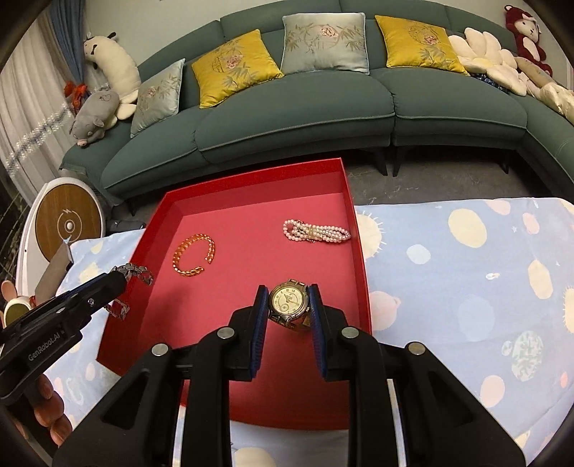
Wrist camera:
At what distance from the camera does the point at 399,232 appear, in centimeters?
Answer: 20.5 centimeters
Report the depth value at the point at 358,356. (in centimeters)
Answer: 6.4 centimeters
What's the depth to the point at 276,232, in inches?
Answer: 9.7 inches
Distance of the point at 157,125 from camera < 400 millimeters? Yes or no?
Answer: no
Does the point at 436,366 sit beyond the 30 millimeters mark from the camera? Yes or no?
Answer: yes
